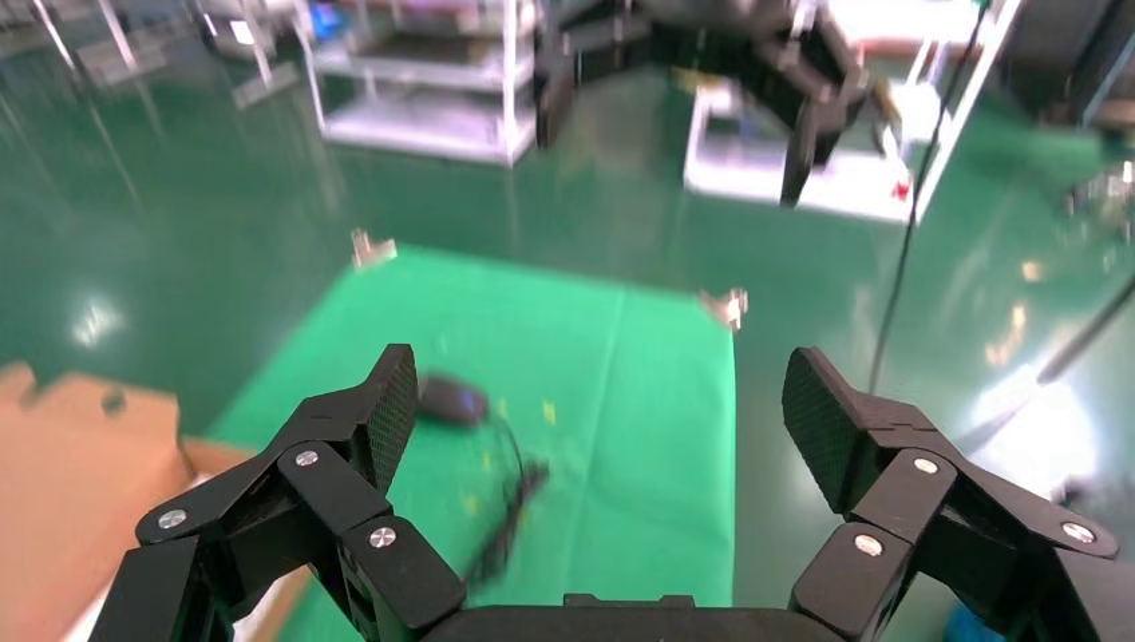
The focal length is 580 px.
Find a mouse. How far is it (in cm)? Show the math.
Pixel: (451, 400)
Edge pixels: (446, 423), (458, 381)
Size in pixels = √((458 − 446)² + (423 − 381)²) = 44 px
Actual size ≈ 4.7 cm
Depth = focal length × actual size / size in pixels = 580 × 4.7 / 44 = 62.0 cm
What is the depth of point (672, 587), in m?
0.521
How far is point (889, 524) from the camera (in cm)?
9.0
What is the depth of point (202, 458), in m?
0.558
